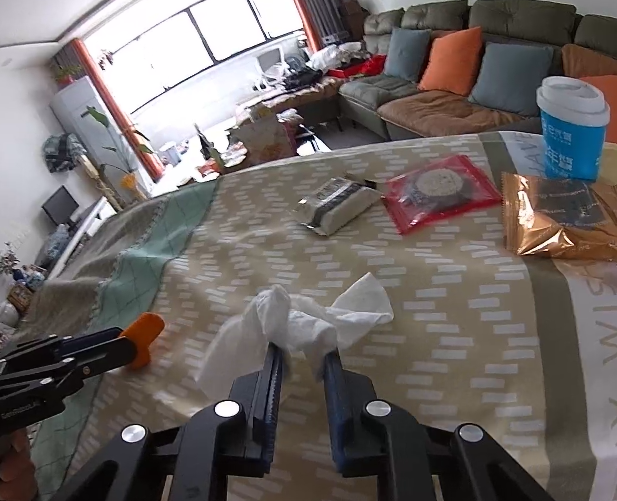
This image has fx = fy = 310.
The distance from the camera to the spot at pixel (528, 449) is 7.5 centimetres.
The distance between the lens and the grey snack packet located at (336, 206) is 22.1 centimetres.
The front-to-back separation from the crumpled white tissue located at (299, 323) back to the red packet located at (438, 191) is 9.4 centimetres.
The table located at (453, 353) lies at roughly 12.3 centimetres from the camera.
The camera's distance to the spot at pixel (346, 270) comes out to 18.4 centimetres.
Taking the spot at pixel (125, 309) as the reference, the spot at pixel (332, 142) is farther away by 190.3 centimetres.
